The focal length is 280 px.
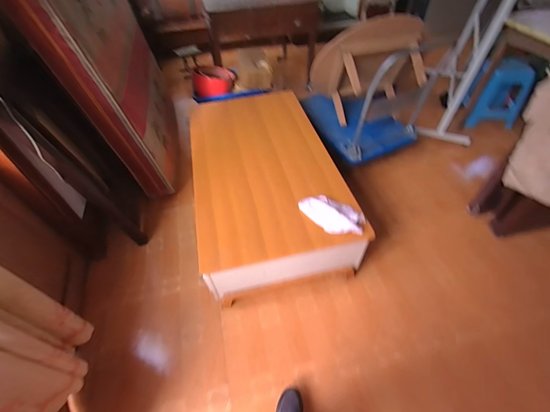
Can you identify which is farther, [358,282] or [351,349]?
[358,282]

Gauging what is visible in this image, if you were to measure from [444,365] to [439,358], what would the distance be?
3.1 centimetres

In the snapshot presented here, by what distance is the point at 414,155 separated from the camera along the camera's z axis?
2.16 m

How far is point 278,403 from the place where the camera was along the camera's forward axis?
1.15 metres

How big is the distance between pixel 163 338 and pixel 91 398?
336mm

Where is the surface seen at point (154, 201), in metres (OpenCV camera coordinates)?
(-0.808, -0.030, 1.838)

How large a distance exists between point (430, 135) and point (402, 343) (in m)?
1.61

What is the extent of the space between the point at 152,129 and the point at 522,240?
2.27 meters

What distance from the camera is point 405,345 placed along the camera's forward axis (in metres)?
1.31

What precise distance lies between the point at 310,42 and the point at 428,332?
2319 mm

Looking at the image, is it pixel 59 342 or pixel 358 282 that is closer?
pixel 59 342

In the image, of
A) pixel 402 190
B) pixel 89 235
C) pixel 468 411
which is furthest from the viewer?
pixel 402 190

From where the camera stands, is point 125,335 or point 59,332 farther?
point 125,335

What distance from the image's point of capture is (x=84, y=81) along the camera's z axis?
126.5cm

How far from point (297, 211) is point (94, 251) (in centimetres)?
127.4

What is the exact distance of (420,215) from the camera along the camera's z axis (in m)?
1.88

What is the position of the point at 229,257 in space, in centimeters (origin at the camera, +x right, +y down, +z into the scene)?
(-19.3, 21.9, 118.7)

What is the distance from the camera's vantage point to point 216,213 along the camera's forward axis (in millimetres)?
1318

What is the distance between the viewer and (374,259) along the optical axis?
1580mm

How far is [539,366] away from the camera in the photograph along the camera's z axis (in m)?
1.27

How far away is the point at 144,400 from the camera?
1.17m

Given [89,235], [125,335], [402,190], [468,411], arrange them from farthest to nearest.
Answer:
[402,190] → [89,235] → [125,335] → [468,411]

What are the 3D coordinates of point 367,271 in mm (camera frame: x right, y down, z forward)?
(505, 356, 1541)
